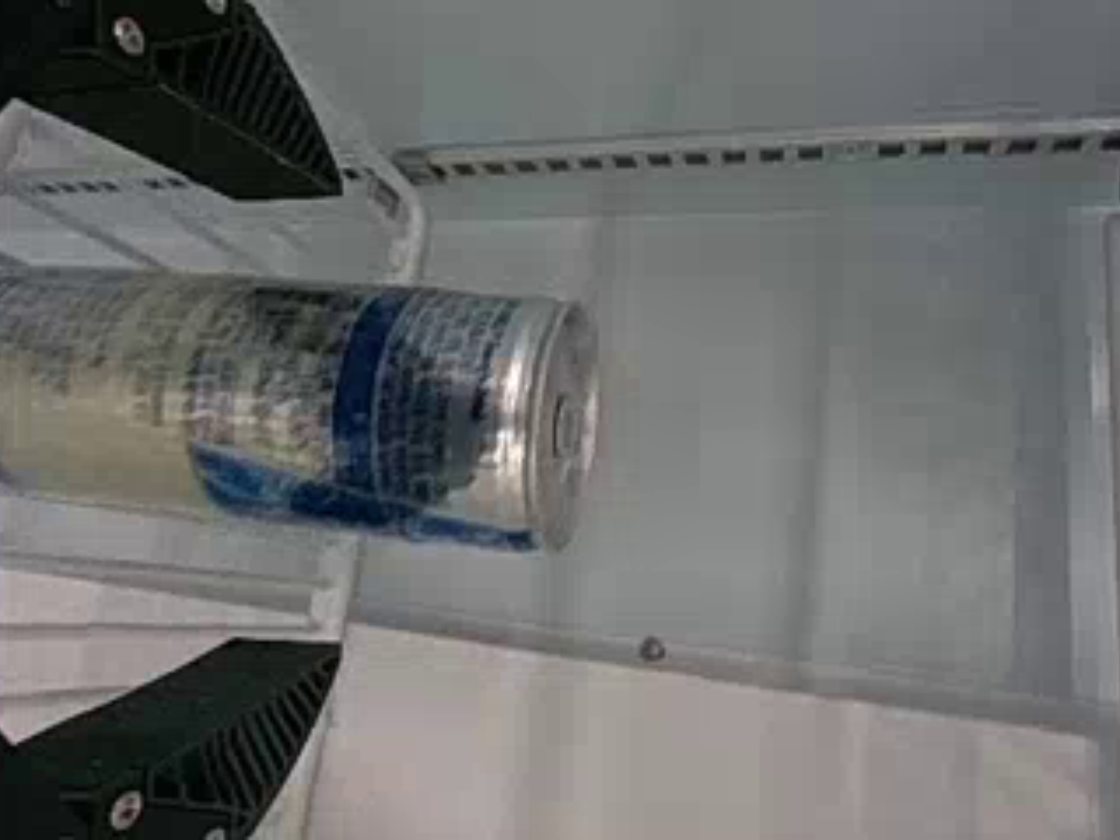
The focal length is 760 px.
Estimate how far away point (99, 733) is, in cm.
11.8
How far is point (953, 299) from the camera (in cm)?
28.7
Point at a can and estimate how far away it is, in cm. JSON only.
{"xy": [376, 411], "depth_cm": 13.6}
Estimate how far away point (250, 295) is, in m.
0.150
